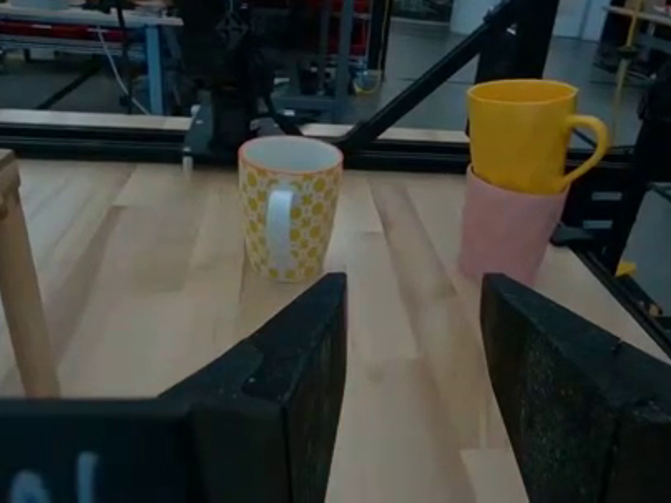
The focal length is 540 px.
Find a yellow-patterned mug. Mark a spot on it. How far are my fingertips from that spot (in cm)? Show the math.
Where the fingertips would meet: pixel (424, 303), depth ~ 11.0 cm
Yellow-patterned mug: pixel (298, 196), depth ~ 41.7 cm
Forward = object depth - fingertip depth = 41.7 - 11.0 = 30.7 cm
Right of the fingertips ~ -6.9 cm
Down from the fingertips ~ -2.9 cm
Distance = sqrt(forward**2 + right**2 + down**2) = sqrt(30.7**2 + (-6.9)**2 + (-2.9)**2) = 31.6 cm
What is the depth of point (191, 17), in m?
0.576
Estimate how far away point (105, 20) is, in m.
2.638
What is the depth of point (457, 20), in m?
5.355
